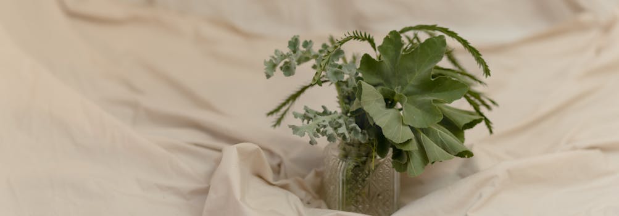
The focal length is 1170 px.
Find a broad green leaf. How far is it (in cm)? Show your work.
Position in the image: (413, 78)
Opposite edges: (379, 49), (450, 101)
Span in pixels = √((450 − 379)² + (101 − 49)²) = 88 px
True span ≈ 9.6 cm
Depth = focal length × true span / span in pixels = 1170 × 9.6 / 88 = 127.6 cm
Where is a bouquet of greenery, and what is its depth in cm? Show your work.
Position in the image: (389, 95)
Opposite edges: (266, 74), (490, 108)
Span in pixels = √((490 − 266)² + (108 − 74)²) = 227 px
True span ≈ 24.8 cm
Depth = focal length × true span / span in pixels = 1170 × 24.8 / 227 = 127.8 cm
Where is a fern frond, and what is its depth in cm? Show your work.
Position in the image: (457, 39)
Opposite edges: (404, 27), (489, 69)
Span in pixels = √((489 − 404)² + (69 − 27)²) = 95 px
True span ≈ 10.5 cm
Depth = focal length × true span / span in pixels = 1170 × 10.5 / 95 = 129.3 cm
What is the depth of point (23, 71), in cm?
142.3
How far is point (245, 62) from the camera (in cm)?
159.4
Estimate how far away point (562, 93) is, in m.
1.53
